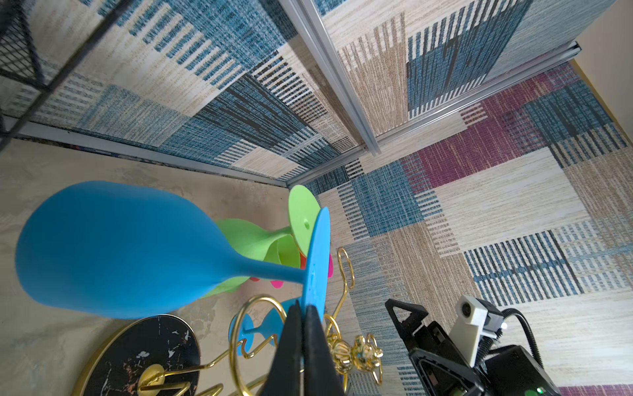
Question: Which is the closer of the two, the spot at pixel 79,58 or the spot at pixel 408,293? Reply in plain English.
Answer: The spot at pixel 79,58 is in front.

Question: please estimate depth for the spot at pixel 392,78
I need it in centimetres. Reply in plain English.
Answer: It's roughly 50.2 centimetres from the lens.

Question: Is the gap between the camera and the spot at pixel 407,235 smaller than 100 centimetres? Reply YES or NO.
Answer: YES

